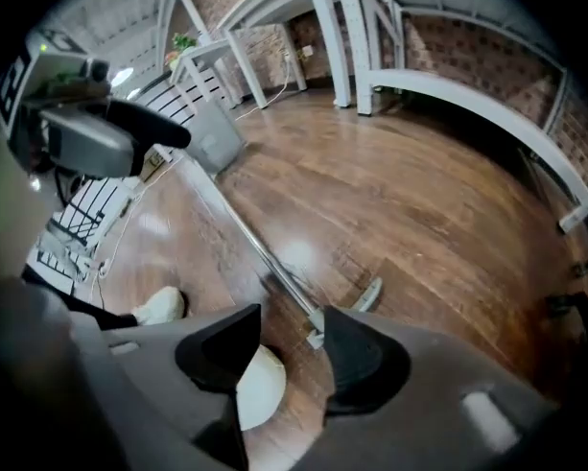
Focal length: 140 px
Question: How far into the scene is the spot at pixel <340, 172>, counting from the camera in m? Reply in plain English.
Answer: Approximately 0.329 metres.

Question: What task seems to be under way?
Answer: Probably sweeping or mopping the floor

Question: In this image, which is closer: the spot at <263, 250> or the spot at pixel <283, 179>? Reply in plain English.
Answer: The spot at <263, 250>, by the look of it.

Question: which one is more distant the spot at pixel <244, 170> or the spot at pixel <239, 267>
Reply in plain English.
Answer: The spot at pixel <244, 170> is further away.

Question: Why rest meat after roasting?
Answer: Resting lets the juices redistribute, so less is lost when the meat is cut.

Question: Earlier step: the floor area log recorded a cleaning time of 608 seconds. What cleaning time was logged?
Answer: 608 seconds

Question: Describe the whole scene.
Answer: A gripper with dark fingertips is held over a shiny brown wooden floor, close to a long silver pole with a pale head. White furniture stands near a brick wall in the background, with a grey bin-like container and a white cable on the floor. A white shoe is visible on the left.

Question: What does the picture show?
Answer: It shows a wide-angle view of a gripper near a long silver pole on a wooden floor, with white furniture and a brick wall behind.

